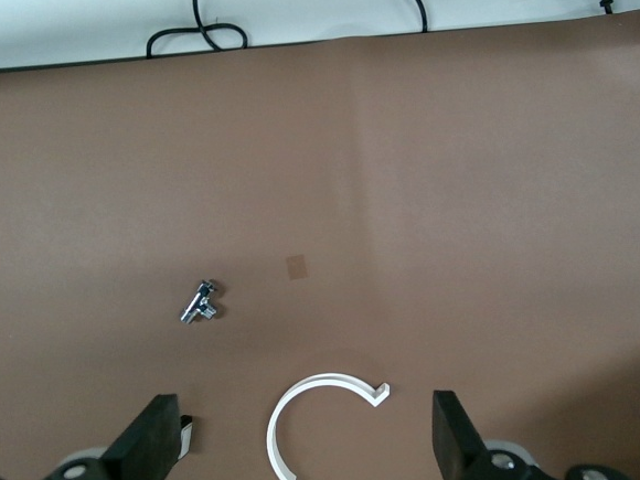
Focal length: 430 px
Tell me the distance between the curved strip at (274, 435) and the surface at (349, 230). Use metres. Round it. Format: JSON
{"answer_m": 0.28}
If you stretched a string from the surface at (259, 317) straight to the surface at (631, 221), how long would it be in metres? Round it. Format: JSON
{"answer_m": 0.49}
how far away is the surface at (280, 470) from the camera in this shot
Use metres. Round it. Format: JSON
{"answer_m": 0.54}
